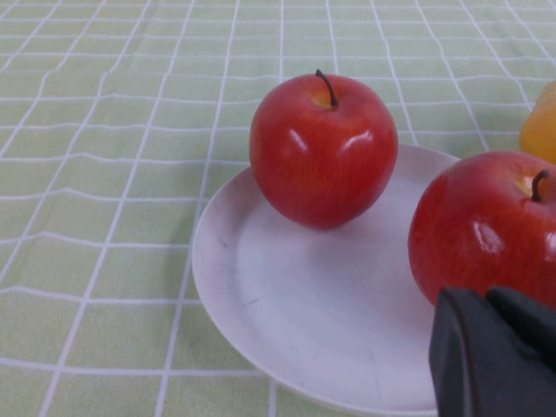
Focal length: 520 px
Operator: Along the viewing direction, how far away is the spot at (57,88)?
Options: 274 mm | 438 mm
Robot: 438 mm
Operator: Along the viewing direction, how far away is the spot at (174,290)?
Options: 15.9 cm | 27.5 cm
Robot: 27.5 cm
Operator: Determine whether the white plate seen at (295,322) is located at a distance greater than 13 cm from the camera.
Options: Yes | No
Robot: Yes
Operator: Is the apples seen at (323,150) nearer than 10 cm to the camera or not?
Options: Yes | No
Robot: No
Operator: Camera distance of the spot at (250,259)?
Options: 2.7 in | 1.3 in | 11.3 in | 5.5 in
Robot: 11.3 in
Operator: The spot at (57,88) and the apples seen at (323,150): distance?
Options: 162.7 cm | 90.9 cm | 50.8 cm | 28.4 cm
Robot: 28.4 cm
